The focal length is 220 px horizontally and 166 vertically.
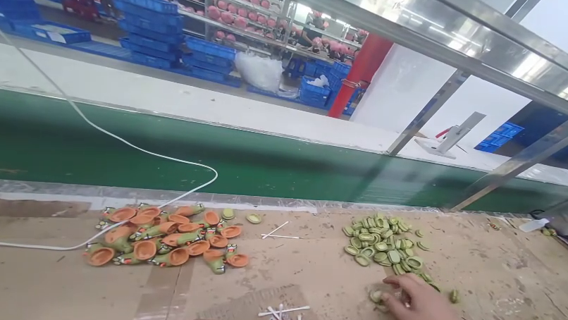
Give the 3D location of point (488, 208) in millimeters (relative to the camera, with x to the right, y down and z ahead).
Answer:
(1256, 379, 1131)

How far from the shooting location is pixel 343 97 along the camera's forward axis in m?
1.871

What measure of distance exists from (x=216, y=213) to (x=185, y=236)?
86 millimetres

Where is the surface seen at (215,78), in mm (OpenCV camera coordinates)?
(-876, -1402, 3501)

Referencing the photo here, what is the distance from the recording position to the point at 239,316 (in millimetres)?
279

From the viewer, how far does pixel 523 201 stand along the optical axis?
1.247 meters

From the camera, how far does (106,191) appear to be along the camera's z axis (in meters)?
0.473

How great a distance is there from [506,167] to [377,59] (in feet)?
4.968

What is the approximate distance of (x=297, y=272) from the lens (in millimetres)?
356

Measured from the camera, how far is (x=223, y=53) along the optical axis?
3.261 metres

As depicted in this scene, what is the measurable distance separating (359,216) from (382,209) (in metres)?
0.100

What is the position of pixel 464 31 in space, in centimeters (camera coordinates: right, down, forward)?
(45.2, -41.9, 56.9)

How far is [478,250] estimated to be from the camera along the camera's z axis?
1.610ft

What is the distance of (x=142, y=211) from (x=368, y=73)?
1.870 meters

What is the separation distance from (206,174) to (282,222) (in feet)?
0.817

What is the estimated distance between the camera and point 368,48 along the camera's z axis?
1.596 metres

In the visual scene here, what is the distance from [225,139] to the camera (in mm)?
724
